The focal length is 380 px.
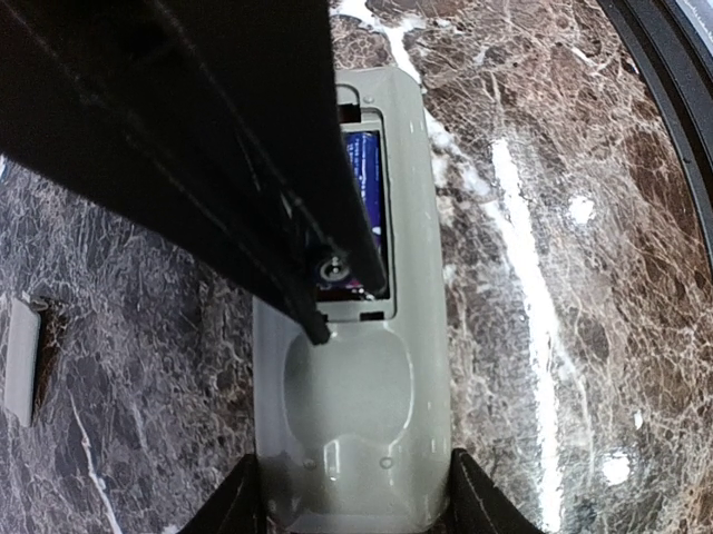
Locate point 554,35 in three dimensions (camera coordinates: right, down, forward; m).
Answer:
(0.082, -0.093, 0.117)

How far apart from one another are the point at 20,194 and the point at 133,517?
16.7 centimetres

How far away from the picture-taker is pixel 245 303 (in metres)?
0.115

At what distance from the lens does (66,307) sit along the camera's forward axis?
5.00 inches

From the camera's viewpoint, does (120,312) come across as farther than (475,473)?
Yes

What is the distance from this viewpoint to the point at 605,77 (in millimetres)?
110

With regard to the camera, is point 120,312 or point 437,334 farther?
point 120,312

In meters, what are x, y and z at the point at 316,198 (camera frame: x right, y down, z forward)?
(-0.004, -0.009, 0.047)

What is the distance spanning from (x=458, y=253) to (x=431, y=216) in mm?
17

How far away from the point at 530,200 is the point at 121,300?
14.3cm

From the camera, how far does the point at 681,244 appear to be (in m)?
0.095

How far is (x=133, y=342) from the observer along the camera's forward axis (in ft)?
0.389

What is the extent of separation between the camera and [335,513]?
0.078 metres

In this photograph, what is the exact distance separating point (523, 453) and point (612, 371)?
0.036m

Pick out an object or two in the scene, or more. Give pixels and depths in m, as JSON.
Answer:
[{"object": "remote control", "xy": [351, 411], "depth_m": 0.084}]

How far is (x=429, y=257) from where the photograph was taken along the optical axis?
0.094 meters

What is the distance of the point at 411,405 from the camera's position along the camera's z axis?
0.277 feet

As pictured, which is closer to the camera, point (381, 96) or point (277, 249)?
point (277, 249)
